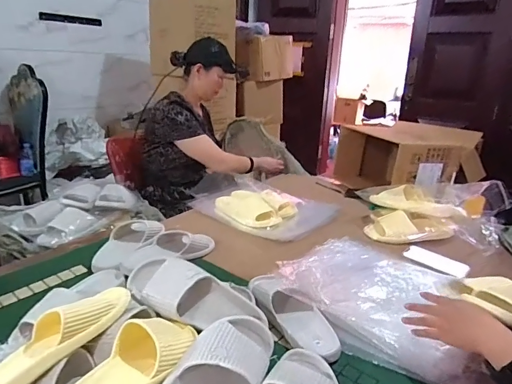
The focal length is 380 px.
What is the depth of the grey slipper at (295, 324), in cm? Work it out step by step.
Edge pixels: (258, 276), (334, 361)
Physical size across the line of sight: about 22.8 cm
Size in pixels = sqrt((334 - 258)^2 + (361 - 276)^2) = 114 px
Depth = focal length * physical size / size in pixels = 380 * 22.8 / 114 = 76.0 cm
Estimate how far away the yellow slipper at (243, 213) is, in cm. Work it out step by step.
Edge pixels: (215, 210), (274, 210)
Physical size across the line of sight: about 18.9 cm
Size in pixels = 274 - 215 = 59 px
Depth = focal length * physical size / size in pixels = 380 * 18.9 / 59 = 121.7 cm
